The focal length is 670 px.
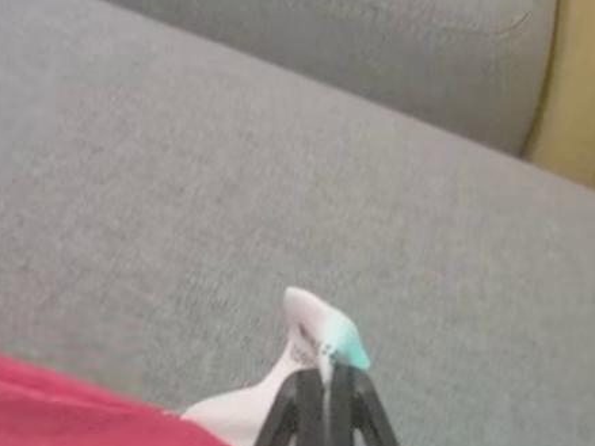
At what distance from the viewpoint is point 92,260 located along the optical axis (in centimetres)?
18.6

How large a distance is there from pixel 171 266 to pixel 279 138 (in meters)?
0.076

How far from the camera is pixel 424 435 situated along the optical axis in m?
0.172

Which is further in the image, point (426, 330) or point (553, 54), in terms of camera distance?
point (553, 54)

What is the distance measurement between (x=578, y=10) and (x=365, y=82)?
0.523ft

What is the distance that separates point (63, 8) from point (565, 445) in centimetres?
24.2

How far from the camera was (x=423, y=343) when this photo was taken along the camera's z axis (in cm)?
19.4

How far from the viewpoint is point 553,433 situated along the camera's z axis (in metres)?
0.184

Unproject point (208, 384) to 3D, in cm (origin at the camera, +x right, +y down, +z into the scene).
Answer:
(-2.3, 4.1, 16.7)

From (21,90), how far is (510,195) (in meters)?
0.179

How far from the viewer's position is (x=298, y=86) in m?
0.287

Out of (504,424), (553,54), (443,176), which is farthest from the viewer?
(553,54)

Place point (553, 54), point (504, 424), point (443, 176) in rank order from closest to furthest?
point (504, 424) < point (443, 176) < point (553, 54)

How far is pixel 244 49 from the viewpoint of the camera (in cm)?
41.1

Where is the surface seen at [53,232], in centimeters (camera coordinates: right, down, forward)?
(-6.8, 0.3, 19.0)

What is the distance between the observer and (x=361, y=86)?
41.2cm

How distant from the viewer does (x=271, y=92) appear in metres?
0.271

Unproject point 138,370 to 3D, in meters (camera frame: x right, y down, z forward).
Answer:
(-0.040, 0.037, 0.165)

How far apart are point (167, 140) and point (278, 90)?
2.44 inches

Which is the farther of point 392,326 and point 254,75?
point 254,75

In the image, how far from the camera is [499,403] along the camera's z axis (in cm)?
18.6

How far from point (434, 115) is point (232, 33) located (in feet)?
0.422

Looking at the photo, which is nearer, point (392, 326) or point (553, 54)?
point (392, 326)
